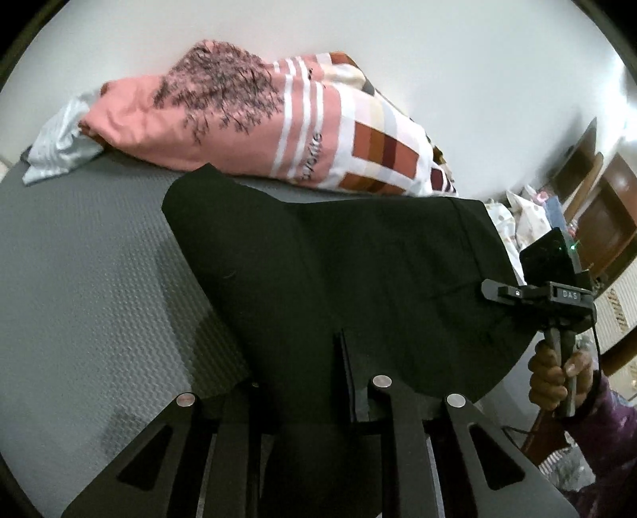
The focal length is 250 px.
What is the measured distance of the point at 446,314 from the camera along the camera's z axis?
17.3cm

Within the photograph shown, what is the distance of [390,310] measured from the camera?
16.8 centimetres

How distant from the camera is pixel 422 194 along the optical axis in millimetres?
461

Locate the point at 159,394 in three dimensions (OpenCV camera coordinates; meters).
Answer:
(-0.107, 0.084, 0.123)

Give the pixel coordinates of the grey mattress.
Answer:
[88,287]

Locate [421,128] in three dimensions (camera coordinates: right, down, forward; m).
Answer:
(0.218, -0.300, 0.426)

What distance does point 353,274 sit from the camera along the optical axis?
0.17 m

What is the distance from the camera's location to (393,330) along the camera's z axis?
0.531ft

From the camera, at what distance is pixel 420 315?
0.559 feet

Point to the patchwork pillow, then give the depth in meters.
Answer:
(279, 136), 0.249 meters

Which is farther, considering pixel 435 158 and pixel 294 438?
pixel 435 158

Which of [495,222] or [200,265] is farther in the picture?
[495,222]

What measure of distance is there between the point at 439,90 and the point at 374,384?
64.9 centimetres

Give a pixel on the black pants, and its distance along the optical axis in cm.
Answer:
[358,271], 17.7 cm

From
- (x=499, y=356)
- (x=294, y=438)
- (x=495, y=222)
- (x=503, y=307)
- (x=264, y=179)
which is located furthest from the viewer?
(x=495, y=222)

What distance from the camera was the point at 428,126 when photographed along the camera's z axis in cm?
51.5

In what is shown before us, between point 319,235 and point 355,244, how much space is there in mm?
29

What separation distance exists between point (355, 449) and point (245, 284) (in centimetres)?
8.2

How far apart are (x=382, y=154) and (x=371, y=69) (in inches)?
8.99

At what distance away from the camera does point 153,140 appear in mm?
199
